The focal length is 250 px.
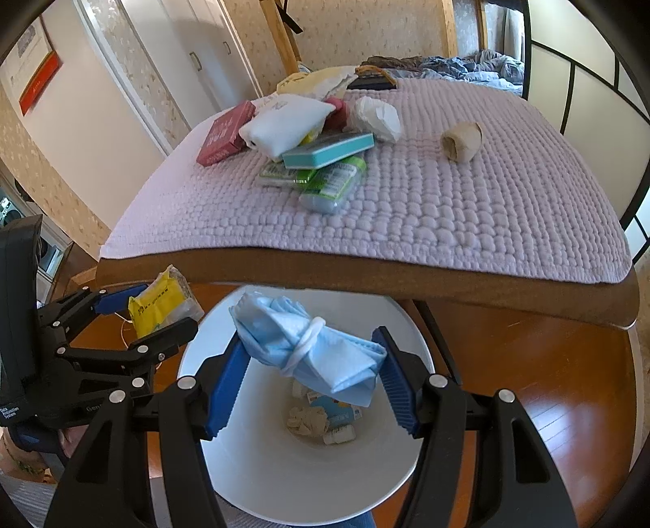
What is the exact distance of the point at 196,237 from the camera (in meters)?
0.254

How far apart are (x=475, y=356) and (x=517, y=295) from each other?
39.04 inches

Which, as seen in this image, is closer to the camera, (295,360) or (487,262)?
(295,360)

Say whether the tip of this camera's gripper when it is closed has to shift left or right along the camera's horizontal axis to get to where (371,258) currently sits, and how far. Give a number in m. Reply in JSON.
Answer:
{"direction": "right", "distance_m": 0.043}

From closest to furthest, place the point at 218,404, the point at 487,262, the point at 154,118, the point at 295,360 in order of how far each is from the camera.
the point at 218,404 < the point at 295,360 < the point at 487,262 < the point at 154,118

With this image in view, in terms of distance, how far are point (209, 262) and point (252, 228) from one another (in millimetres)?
57

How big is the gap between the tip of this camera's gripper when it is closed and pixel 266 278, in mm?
98

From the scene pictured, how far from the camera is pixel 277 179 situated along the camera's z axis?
0.250m

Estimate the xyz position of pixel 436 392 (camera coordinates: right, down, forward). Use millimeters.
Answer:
(40, 37, 69)

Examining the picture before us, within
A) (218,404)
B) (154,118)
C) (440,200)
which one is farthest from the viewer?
(154,118)

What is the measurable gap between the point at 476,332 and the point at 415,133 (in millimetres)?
1009

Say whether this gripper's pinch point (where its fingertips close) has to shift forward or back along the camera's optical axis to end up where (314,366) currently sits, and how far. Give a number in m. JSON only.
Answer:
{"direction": "back", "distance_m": 0.036}

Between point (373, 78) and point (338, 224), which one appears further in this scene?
point (373, 78)

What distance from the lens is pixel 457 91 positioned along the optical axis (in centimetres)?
30.7

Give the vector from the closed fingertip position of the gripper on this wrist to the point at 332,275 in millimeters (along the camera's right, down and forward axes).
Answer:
(13, -38, 64)

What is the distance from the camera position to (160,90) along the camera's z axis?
670mm

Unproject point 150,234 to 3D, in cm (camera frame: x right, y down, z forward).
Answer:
(-22.7, -6.0, 29.3)

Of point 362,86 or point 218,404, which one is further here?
point 362,86

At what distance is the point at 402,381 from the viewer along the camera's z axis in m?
0.078

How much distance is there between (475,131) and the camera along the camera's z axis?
186mm

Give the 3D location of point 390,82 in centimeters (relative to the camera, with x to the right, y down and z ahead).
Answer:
(13.8, -35.2, 33.8)

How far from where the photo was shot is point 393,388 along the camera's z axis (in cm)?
8.7

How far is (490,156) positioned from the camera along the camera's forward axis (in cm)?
20.3

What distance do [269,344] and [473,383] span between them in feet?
3.637

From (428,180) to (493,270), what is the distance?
0.106 metres

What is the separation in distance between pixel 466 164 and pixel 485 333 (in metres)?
1.012

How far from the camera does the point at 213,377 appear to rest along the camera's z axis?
0.079 m
